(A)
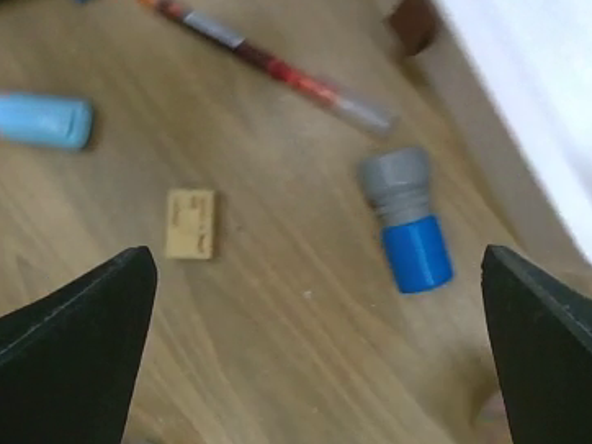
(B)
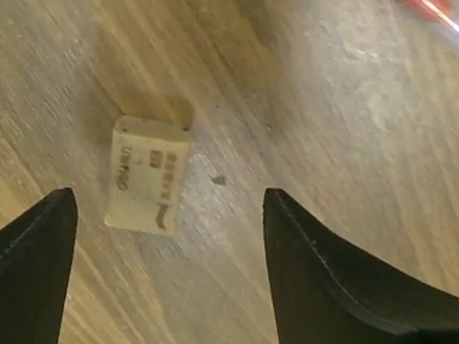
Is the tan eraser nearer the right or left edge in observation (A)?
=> left
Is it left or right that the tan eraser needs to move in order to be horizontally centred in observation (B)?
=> right
